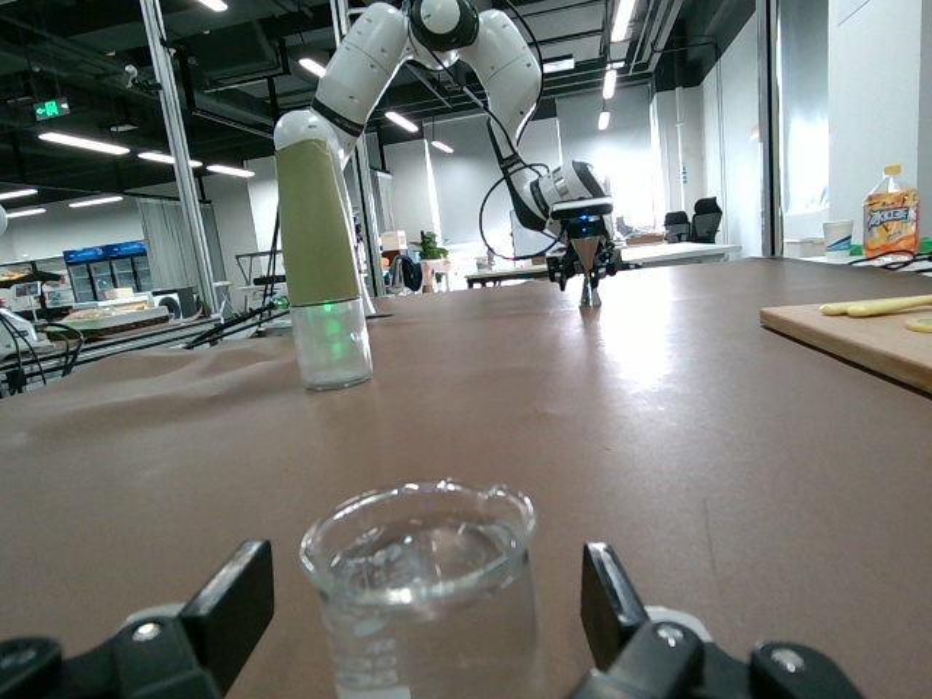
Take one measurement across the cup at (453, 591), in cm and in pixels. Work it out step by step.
Real size ≈ 7.1 cm
Endpoints: (320, 600), (531, 586)
Apparent size = sqrt((531 - 320)^2 + (600 - 586)^2) = 211 px
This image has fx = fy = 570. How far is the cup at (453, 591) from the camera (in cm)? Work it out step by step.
Depth = focal length * real size / apparent size = 570 * 7.1 / 211 = 19.2 cm
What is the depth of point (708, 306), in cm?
80.5
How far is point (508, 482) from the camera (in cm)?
28.3
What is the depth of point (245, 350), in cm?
83.2
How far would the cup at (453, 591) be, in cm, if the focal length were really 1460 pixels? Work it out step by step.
Depth = focal length * real size / apparent size = 1460 * 7.1 / 211 = 49.1 cm
